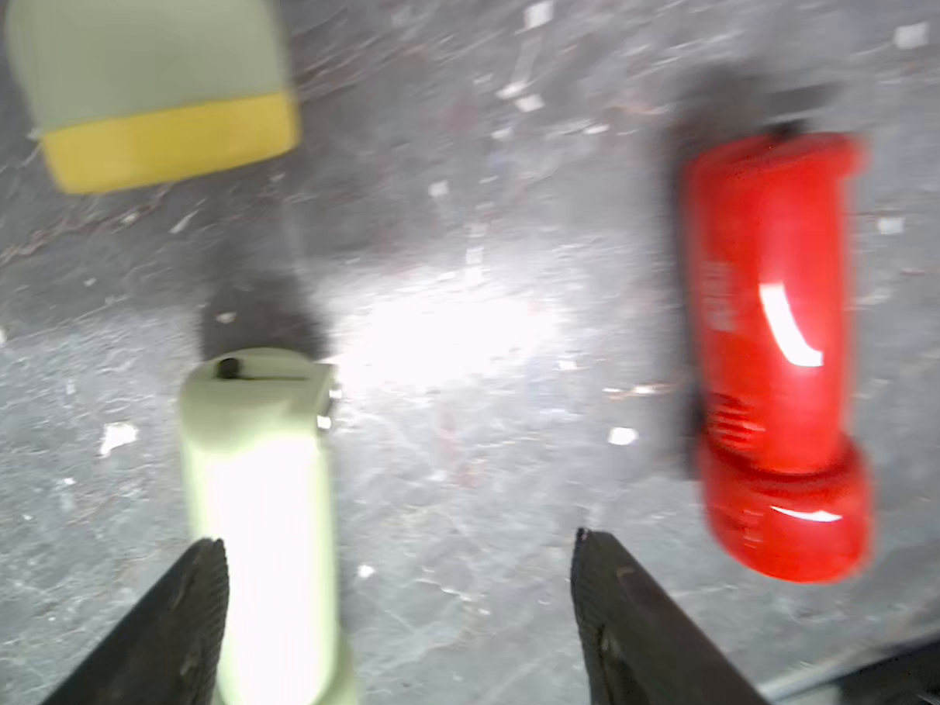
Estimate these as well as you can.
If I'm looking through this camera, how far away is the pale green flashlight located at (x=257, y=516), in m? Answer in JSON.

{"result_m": 0.128}

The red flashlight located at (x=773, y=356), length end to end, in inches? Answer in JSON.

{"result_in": 4.8}

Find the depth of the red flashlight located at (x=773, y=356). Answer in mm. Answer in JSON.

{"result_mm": 138}

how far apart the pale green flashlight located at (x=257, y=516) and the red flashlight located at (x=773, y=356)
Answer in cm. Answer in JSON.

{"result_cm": 13.9}

